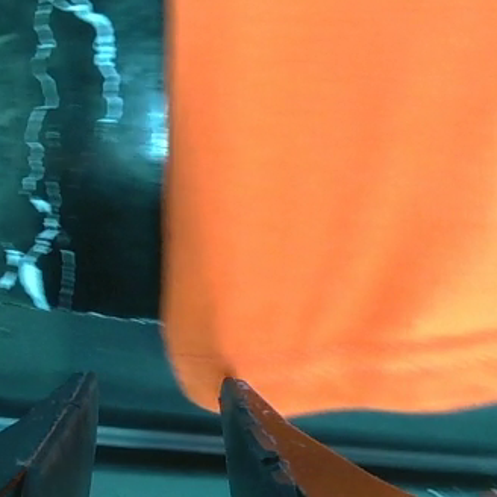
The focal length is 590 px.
from the fingertips, is the orange cloth at [408, 178] under 6.5 inches away
(yes/no)
Yes.
